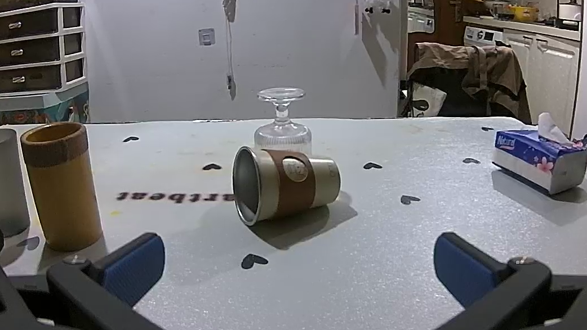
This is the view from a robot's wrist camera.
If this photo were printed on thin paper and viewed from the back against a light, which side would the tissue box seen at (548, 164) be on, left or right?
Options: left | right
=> left
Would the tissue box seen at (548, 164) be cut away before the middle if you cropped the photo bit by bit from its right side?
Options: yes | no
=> yes
